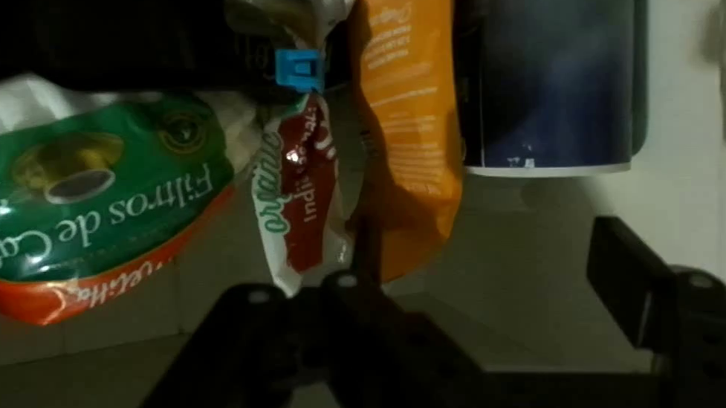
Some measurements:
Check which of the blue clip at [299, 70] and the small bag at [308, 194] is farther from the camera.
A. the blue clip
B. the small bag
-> B.
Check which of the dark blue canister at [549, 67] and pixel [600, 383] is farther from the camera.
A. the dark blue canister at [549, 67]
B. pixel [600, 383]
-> A.
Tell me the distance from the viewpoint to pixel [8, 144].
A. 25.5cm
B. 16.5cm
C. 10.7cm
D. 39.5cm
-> B.
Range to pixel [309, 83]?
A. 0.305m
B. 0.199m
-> B.
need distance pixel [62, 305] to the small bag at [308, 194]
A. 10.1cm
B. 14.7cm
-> A.
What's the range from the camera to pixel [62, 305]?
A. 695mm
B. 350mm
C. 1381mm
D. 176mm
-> D.
